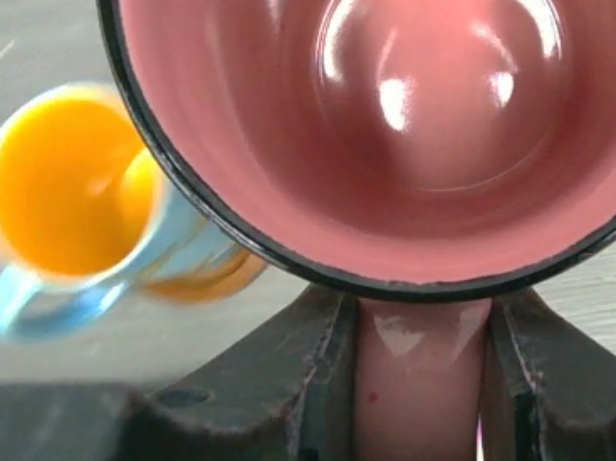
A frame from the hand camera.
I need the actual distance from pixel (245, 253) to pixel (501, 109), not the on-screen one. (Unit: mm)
They're about 294 mm apart.
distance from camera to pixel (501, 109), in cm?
I'd say 14.0 cm.
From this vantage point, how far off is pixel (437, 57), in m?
Looks like 0.141 m.
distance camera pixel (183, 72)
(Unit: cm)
Looks like 11.3 cm.
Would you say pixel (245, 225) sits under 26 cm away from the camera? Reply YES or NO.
YES
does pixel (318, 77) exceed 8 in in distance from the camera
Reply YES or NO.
NO
